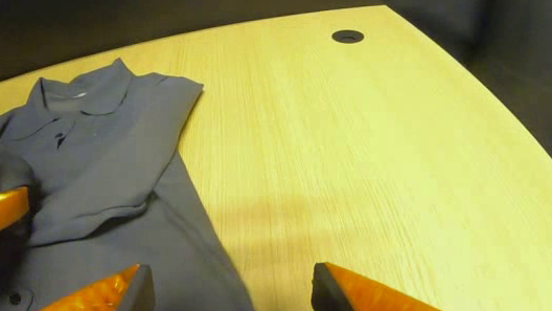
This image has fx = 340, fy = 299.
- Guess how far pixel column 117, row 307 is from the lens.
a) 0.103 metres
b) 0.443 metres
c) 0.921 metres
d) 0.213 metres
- a)
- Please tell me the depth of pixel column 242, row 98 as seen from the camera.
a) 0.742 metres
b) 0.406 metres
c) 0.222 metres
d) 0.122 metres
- b)
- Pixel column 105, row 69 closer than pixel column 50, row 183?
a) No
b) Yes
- a)
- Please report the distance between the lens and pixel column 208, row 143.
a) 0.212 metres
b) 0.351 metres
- b)
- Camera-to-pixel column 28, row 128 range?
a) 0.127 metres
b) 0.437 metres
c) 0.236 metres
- b)
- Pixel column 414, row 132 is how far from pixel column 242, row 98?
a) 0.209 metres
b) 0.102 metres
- a)
